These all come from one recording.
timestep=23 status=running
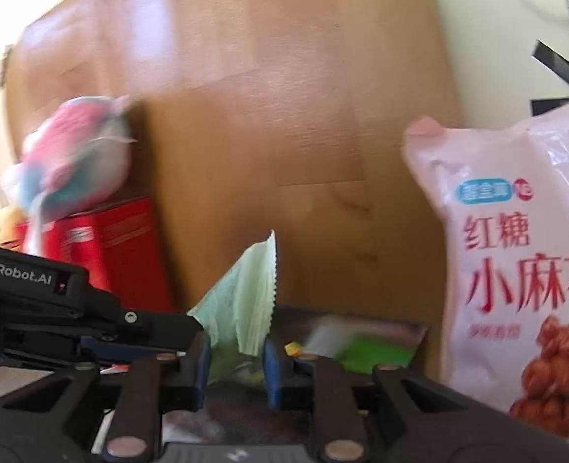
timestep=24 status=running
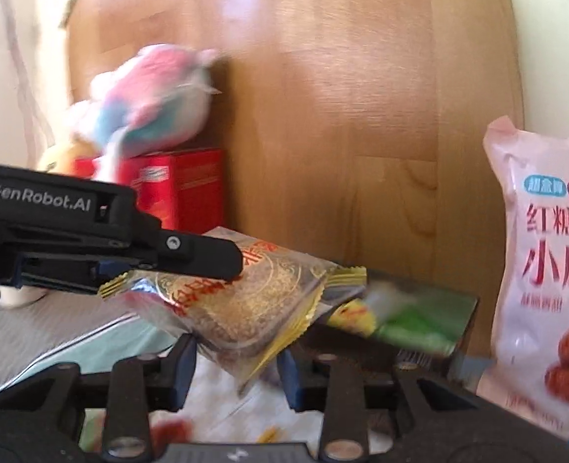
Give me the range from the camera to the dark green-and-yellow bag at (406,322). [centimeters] 25.4 centimetres
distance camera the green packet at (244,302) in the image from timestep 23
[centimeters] 13.6 centimetres
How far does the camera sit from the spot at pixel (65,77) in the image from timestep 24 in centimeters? 60.9 centimetres
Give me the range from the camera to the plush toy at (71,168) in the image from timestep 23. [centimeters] 32.9 centimetres
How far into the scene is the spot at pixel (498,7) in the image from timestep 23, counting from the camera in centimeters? 24.2 centimetres
